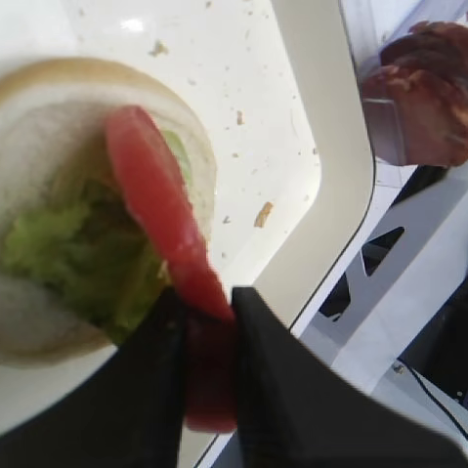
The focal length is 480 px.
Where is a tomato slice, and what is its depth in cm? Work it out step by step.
Location: (146, 169)
Endpoints: (133, 105), (228, 431)
Size in pixels = √((228 - 133)² + (431 - 105)²) = 340 px
Physical size ≈ 8.1 cm
Distance from the camera = focal length × physical size / size in pixels = 480 × 8.1 / 340 = 11.4 cm
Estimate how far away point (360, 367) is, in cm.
51.4
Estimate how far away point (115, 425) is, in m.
0.062
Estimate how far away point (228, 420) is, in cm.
10.9
